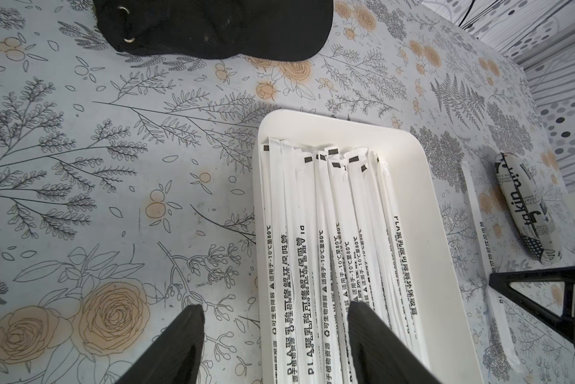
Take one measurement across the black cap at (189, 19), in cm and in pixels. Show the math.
Actual size ~ 23.0 cm
Opposite edges: (97, 19), (332, 19)
Size in pixels = 332 - 97 = 235 px
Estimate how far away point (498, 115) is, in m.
0.423
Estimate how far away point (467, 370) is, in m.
0.197
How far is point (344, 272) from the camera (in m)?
0.192
